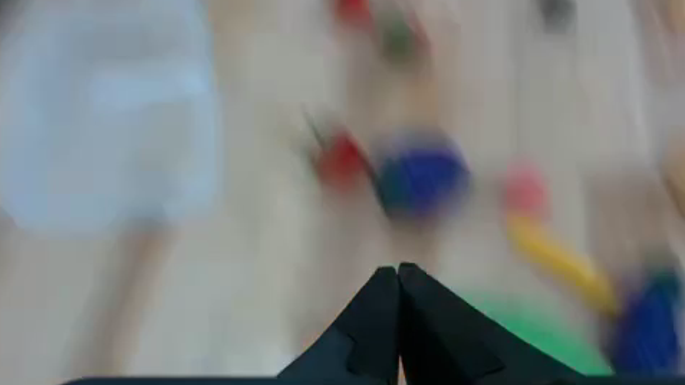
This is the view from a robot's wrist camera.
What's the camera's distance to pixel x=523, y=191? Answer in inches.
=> 11.0in
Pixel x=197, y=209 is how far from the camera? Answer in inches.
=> 12.2in
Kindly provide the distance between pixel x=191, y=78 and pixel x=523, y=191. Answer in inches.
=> 10.2in
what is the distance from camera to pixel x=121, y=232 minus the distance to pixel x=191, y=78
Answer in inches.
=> -2.4in
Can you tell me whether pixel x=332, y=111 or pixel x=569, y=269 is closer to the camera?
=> pixel x=569, y=269
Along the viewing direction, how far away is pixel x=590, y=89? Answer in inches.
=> 13.1in
